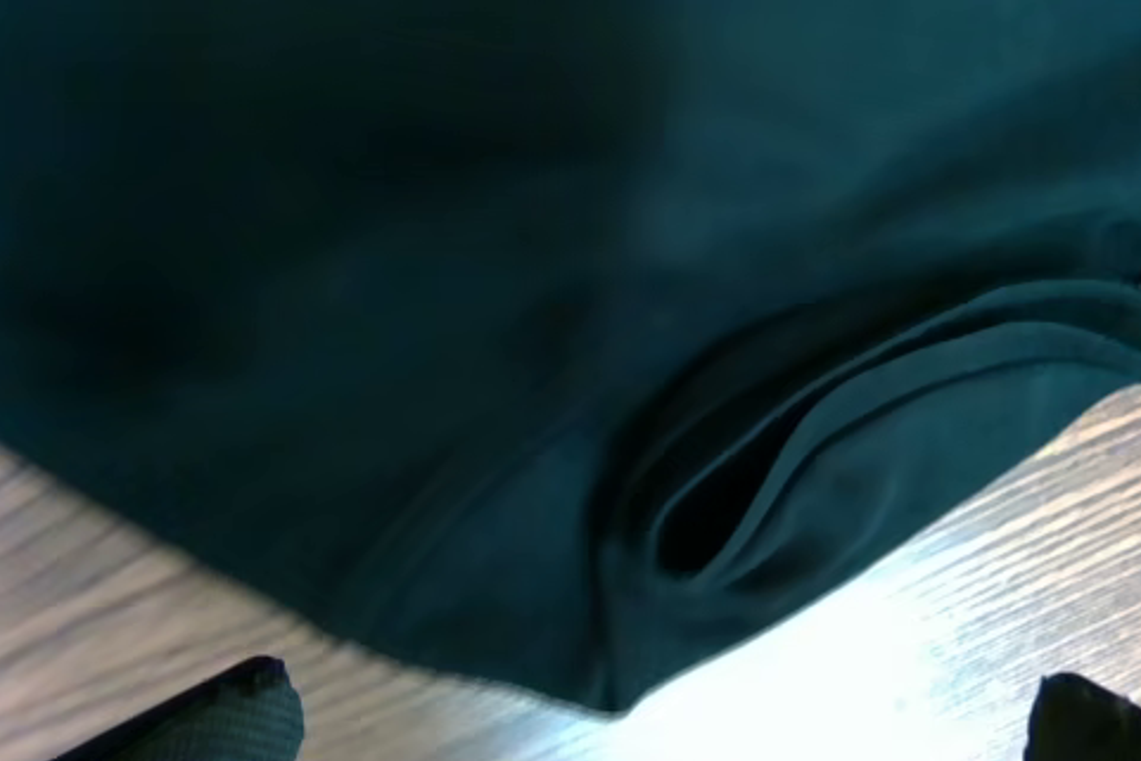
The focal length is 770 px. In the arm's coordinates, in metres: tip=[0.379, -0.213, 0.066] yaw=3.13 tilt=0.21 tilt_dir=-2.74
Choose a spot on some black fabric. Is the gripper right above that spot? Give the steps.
Black fabric: at (534, 311)
Where the gripper would land: (597, 469)
Gap right in the image ~ -0.010 m
Gap up in the image ~ 0.033 m
Image right, in the arm's axes = (cos(yaw), sin(yaw)) = (cos(3.13), sin(3.13)) = (-1.000, 0.012)
Image up, in the arm's axes = (-sin(yaw), cos(yaw)) = (-0.012, -1.000)
Move = gap right * image right + gap up * image up = -0.010 * (-1.000, 0.012) + 0.033 * (-0.012, -1.000) = (0.010, -0.033) m
Target = tip + move = (0.379, -0.213) + (0.010, -0.033) = (0.389, -0.246) m
Distance to move = sqrt(0.010**2 + (-0.033)**2) = 0.034 m
Lined up (within 0.02 m)? 0.034 >= 0.02, so no
